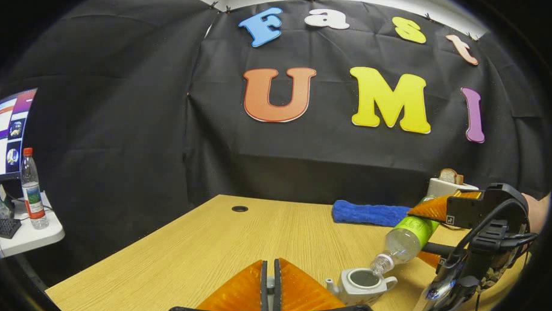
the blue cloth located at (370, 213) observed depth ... 20.6 inches
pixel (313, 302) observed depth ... 2.8 inches
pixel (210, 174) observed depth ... 32.1 inches
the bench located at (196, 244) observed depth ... 13.1 inches
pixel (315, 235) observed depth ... 16.5 inches
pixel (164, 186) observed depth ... 28.3 inches
